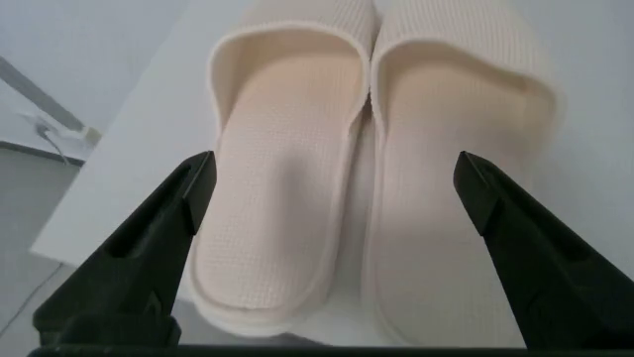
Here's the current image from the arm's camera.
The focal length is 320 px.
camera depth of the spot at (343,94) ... 21.5 centimetres
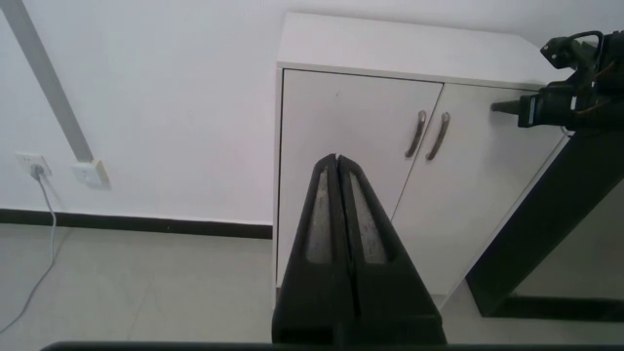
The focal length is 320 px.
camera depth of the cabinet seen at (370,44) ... 52.3 centimetres
